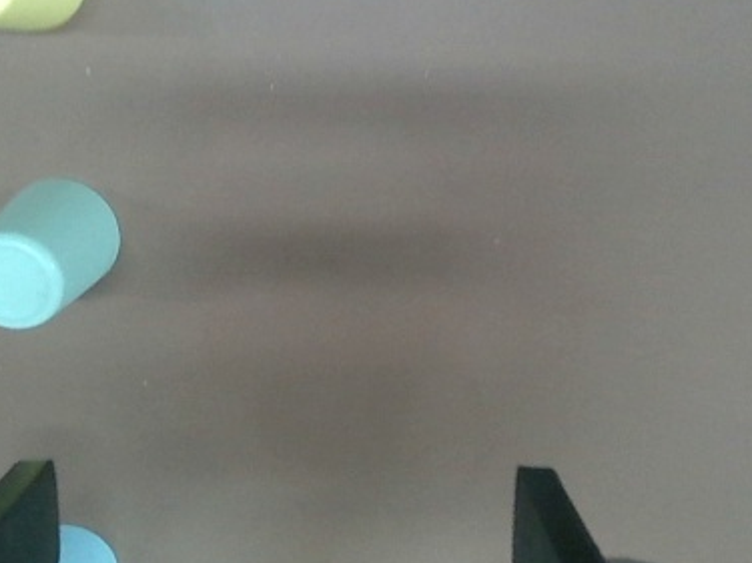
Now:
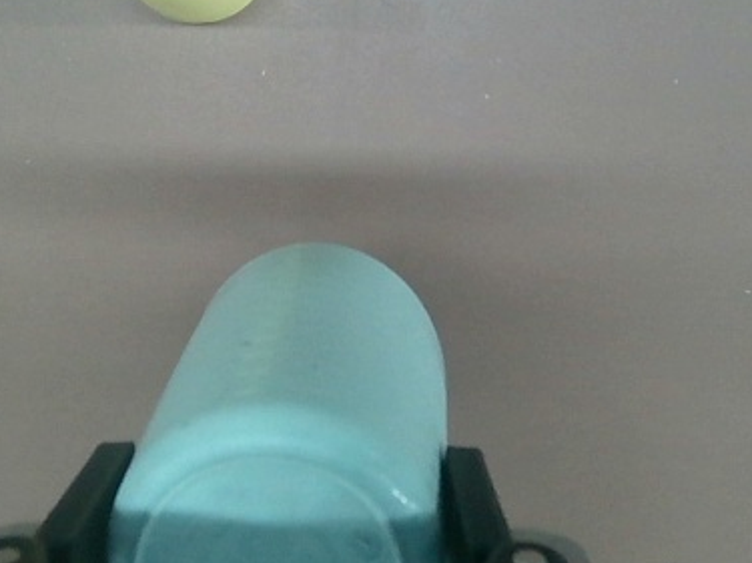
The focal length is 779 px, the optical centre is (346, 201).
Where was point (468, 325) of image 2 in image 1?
[270, 272]
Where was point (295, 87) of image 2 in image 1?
[115, 83]
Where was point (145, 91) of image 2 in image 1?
out of view
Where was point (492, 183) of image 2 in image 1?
[281, 158]
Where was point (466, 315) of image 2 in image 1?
[267, 264]
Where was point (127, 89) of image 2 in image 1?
out of view
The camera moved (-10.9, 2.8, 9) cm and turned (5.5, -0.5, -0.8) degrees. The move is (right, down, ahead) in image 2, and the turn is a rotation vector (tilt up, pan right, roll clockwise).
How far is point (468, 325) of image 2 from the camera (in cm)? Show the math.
In image 1: (270, 272)
Lens distortion: small
Without the rotation = (270, 272) rotated by (-5.5, 0.5, 0.8) degrees = (274, 347)
Disparity in x = 274 - 468 = -194 px
Pixels from centre = 274 - 346 = -72 px
Depth = (focal length × move right - pixels from centre × move ahead) / disparity = (779 × (-10.9) - (-72) × 9) / (-194) = (-8491.1 - (-648)) / (-194) = -7843.1 / (-194) = 40.4 cm
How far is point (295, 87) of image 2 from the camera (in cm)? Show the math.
In image 1: (115, 83)
Lens distortion: small
Without the rotation = (115, 83) rotated by (-5.5, 0.5, 0.8) degrees = (126, 156)
Disparity in x = 126 - 295 = -169 px
Pixels from centre = 126 - 346 = -220 px
Depth = (focal length × move right - pixels from centre × move ahead) / disparity = (779 × (-10.9) - (-220) × 9) / (-169) = (-8491.1 - (-1980)) / (-169) = -6511.1 / (-169) = 38.5 cm
